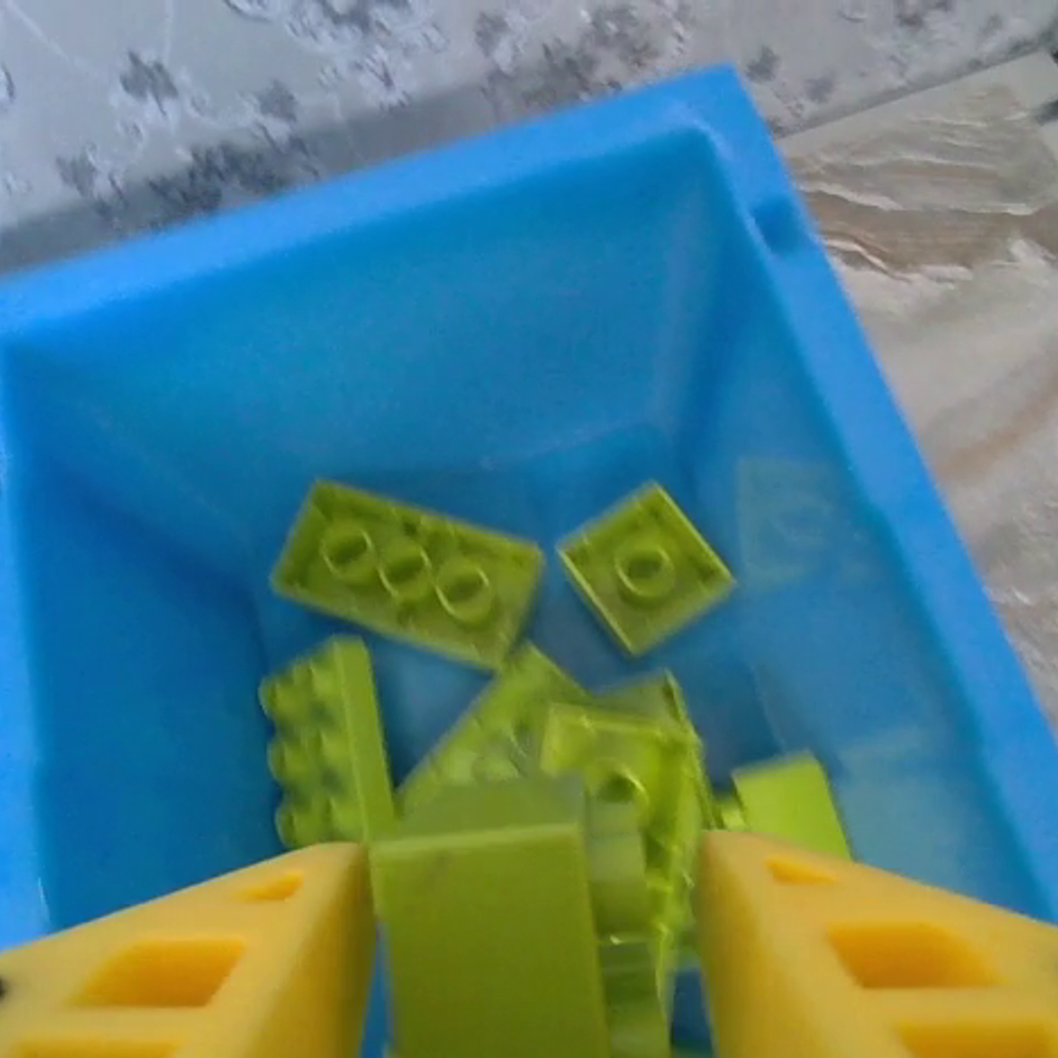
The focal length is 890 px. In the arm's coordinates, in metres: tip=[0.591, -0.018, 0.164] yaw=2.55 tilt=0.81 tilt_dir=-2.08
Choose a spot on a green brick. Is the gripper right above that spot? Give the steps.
Green brick: at (487, 950)
Where the gripper would land: (533, 877)
Gap right in the picture ≈ -0.004 m
Gap up in the picture ≈ -0.006 m
Picture right, in the arm's axes = (cos(yaw), sin(yaw)) = (cos(2.55), sin(2.55)) = (-0.830, 0.558)
Picture up, in the arm's axes = (-sin(yaw), cos(yaw)) = (-0.558, -0.830)
Move = gap right * picture right + gap up * picture up = -0.004 * (-0.830, 0.558) + (-0.006) * (-0.558, -0.830) = (0.007, 0.003) m
New position = tip + move = (0.591, -0.018) + (0.007, 0.003) = (0.598, -0.015) m
Distance to move = sqrt(0.007^2 + 0.003^2) = 0.008 m
Lined up (within 0.02 m)? 0.008 < 0.02, so yes
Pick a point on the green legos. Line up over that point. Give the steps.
Green legos: at (405, 570)
Where the gripper would land: (533, 877)
Gap right in the picture ≈ -0.043 m
Gap up in the picture ≈ 0.076 m
Picture right, in the arm's axes = (cos(yaw), sin(yaw)) = (cos(2.55), sin(2.55)) = (-0.830, 0.558)
Picture up, in the arm's axes = (-sin(yaw), cos(yaw)) = (-0.558, -0.830)
Move = gap right * picture right + gap up * picture up = -0.043 * (-0.830, 0.558) + 0.076 * (-0.558, -0.830) = (-0.007, -0.087) m
New position = tip + move = (0.591, -0.018) + (-0.007, -0.087) = (0.584, -0.105) m
Distance to move = sqrt((-0.007)^2 + (-0.087)^2) = 0.087 m
Lined up already (within 0.02 m)? 0.087 >= 0.02, so no
